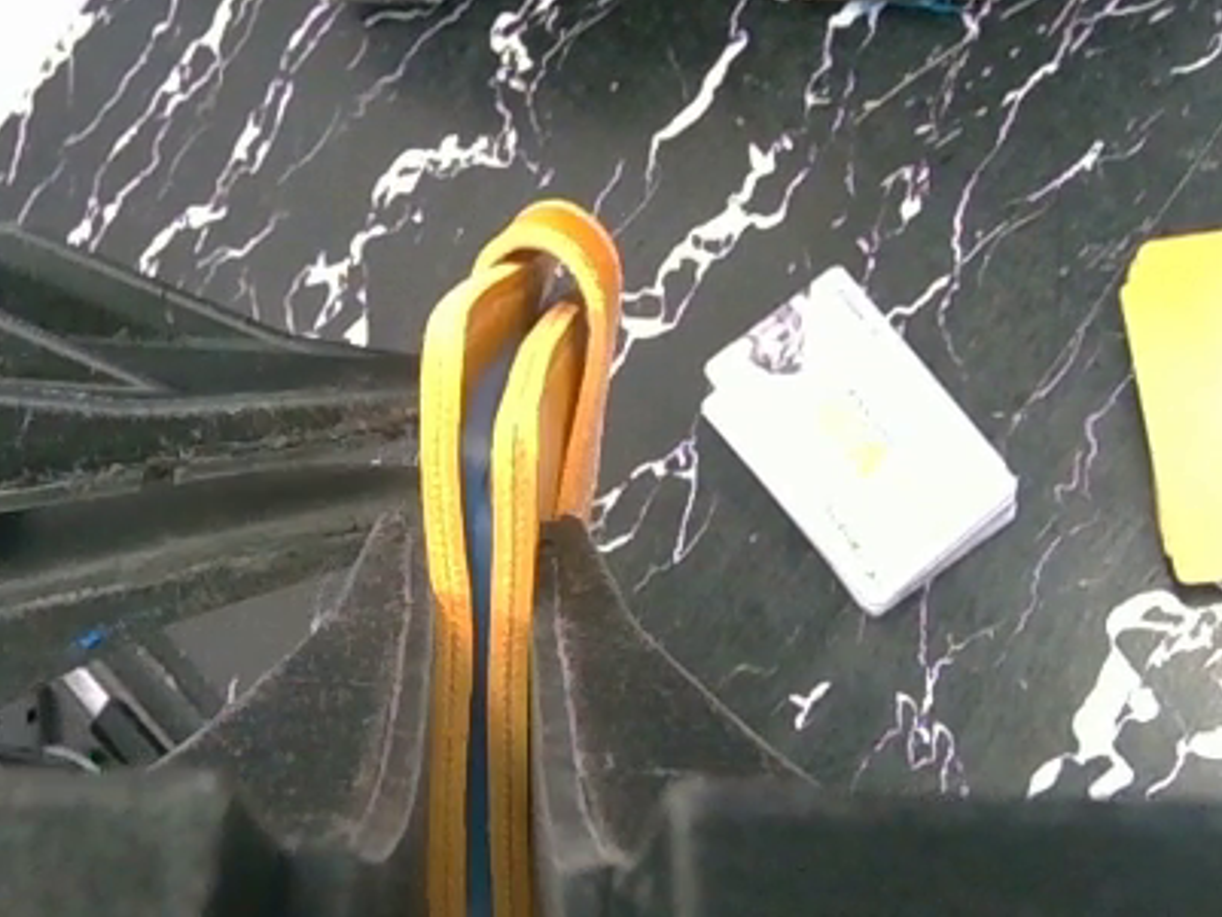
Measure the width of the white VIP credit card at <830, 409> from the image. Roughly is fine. roughly 0.06m
